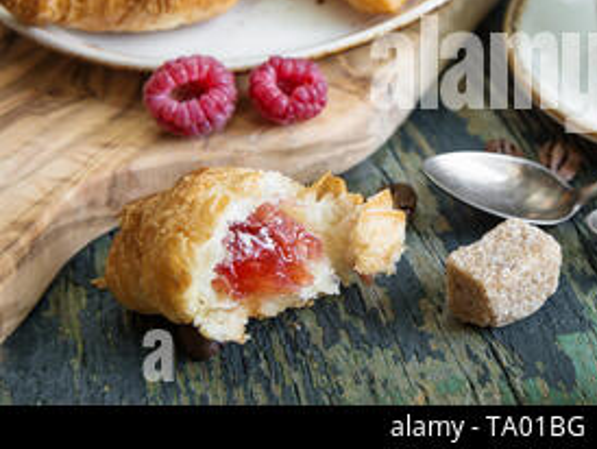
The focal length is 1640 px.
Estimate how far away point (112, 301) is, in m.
0.417
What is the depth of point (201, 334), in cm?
39.8
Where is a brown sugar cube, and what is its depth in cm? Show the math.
Position in the image: (504, 275)
Opposite edges: (449, 308), (556, 243)
Size in pixels = sqrt((556 - 449)**2 + (308 - 243)**2) = 125 px
Physical size ~ 3.1 cm
Depth = focal length * physical size / size in pixels = 1640 * 3.1 / 125 = 40.7 cm
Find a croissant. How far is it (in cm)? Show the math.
Position in the image: (247, 247)
Opposite edges: (105, 267), (404, 225)
Size in pixels = sqrt((404 - 105)**2 + (267 - 225)**2) = 302 px
Physical size ~ 7.4 cm
Depth = focal length * physical size / size in pixels = 1640 * 7.4 / 302 = 40.2 cm
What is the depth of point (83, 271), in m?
0.427
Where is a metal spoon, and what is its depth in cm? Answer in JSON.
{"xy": [561, 199], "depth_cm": 43.6}
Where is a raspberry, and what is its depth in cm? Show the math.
Position in the image: (190, 96)
Opposite edges: (142, 99), (236, 94)
Size in pixels = sqrt((236 - 142)**2 + (99 - 94)**2) = 94 px
Physical size ~ 2.5 cm
Depth = focal length * physical size / size in pixels = 1640 * 2.5 / 94 = 43.6 cm
